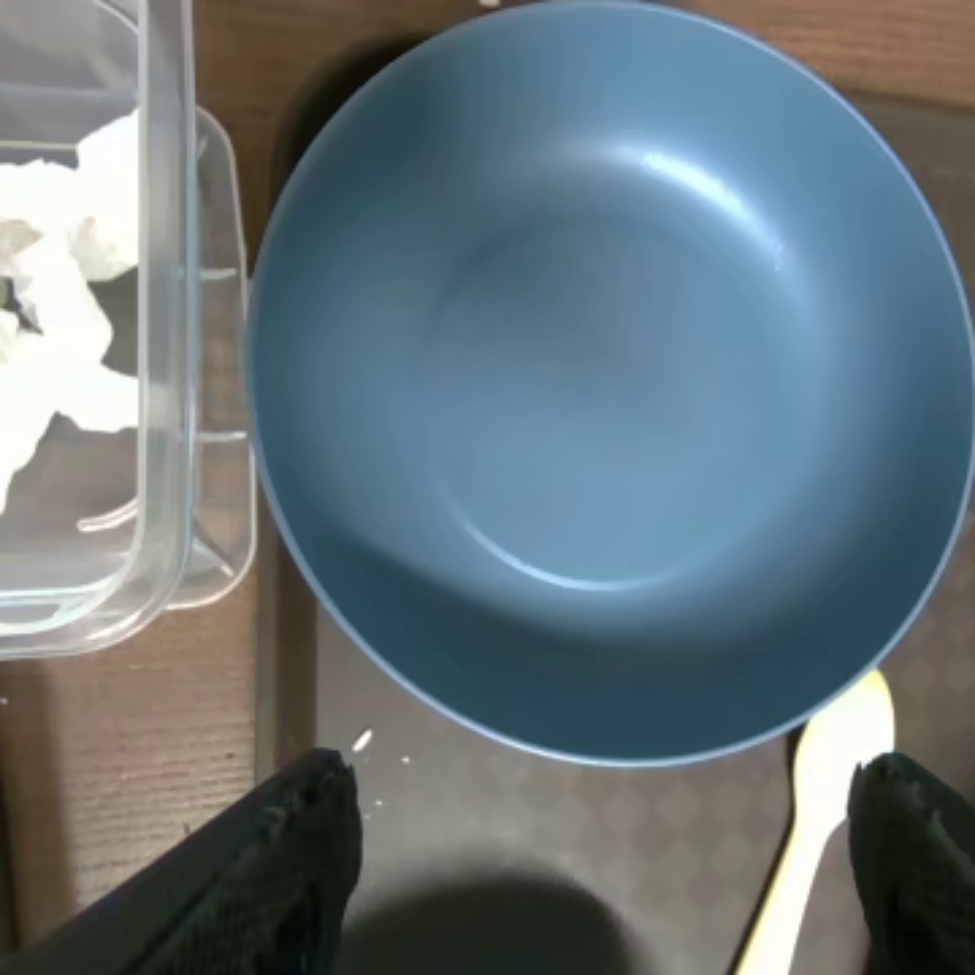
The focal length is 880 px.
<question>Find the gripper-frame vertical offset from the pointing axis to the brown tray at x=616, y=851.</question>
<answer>down: 14.6 centimeters</answer>
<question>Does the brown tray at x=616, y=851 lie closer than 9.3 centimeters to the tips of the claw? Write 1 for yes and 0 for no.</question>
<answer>0</answer>
